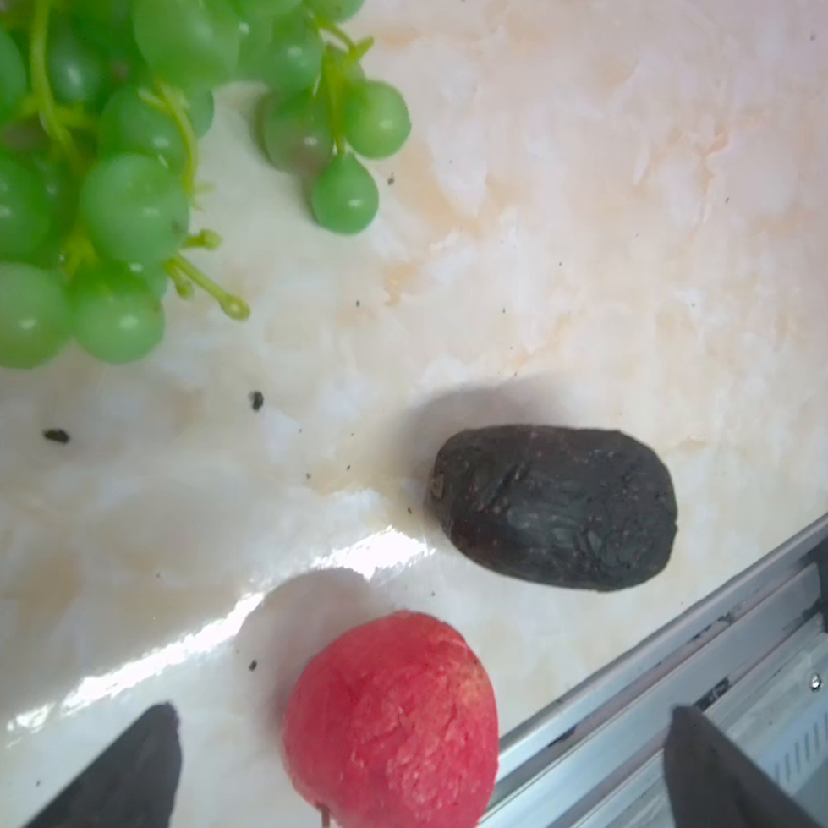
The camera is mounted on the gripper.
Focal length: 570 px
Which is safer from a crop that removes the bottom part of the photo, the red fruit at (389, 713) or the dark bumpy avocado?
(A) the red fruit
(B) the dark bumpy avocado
B
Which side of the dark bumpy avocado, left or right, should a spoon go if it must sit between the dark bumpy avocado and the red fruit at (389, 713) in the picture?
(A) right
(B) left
B
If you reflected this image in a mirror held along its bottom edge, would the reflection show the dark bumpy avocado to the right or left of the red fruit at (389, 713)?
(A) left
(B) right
B
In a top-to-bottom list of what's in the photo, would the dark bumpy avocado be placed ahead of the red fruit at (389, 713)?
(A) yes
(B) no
A
